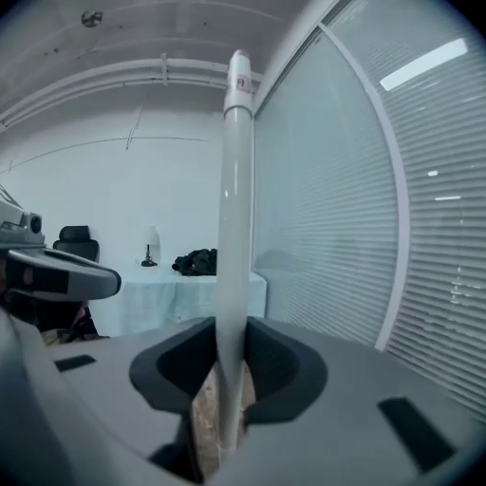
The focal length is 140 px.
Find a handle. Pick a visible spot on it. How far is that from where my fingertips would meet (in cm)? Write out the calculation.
Where the fingertips would meet: pixel (224, 312), depth ~ 10.7 cm
Handle: pixel (233, 229), depth ~ 9.3 cm
Forward = object depth - fingertip depth = 9.3 - 10.7 = -1.4 cm
Right of the fingertips ~ 0.8 cm
Down from the fingertips ~ -6.4 cm
Distance = sqrt(forward**2 + right**2 + down**2) = sqrt((-1.4)**2 + 0.8**2 + (-6.4)**2) = 6.6 cm
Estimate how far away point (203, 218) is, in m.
1.383
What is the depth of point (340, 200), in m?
0.482
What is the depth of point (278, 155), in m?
0.882
